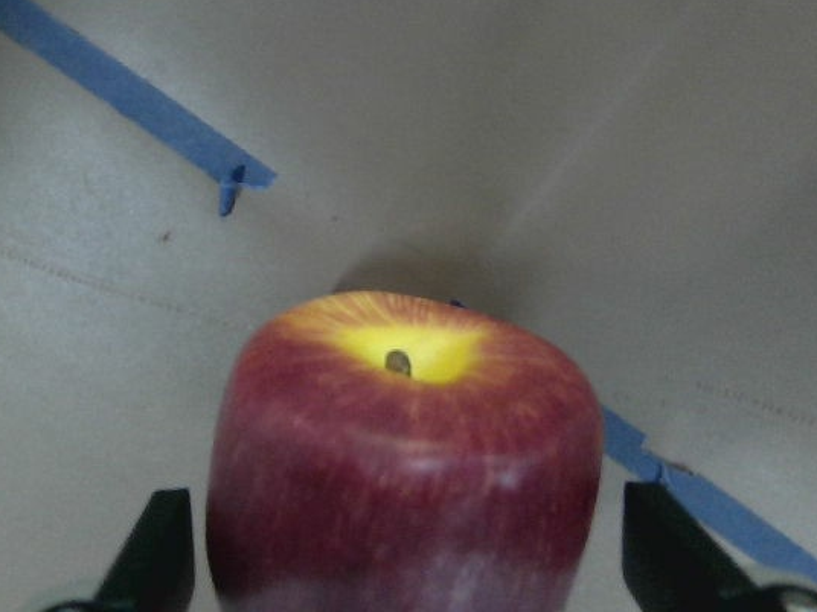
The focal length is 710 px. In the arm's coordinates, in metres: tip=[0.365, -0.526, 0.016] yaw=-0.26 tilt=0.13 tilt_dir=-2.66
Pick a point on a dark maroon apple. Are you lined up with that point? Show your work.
Dark maroon apple: pixel (406, 452)
Going straight down, the gripper lands at: (404, 457)
Offset right in the image ≈ 0.003 m
Offset up in the image ≈ 0.037 m
Image right, in the arm's axes = (cos(yaw), sin(yaw)) = (cos(-0.26), sin(-0.26)) = (0.966, -0.257)
Image up, in the arm's axes = (-sin(yaw), cos(yaw)) = (0.257, 0.966)
Move = offset right × image right + offset up × image up = 0.003 × (0.966, -0.257) + 0.037 × (0.257, 0.966) = (0.012, 0.035) m
Goal = tip + move = (0.365, -0.526) + (0.012, 0.035) = (0.377, -0.491) m
Length of the move = √(0.012² + 0.035²) = 0.037 m
Lined up (within 0.02 m)? 0.037 ≥ 0.02, so no
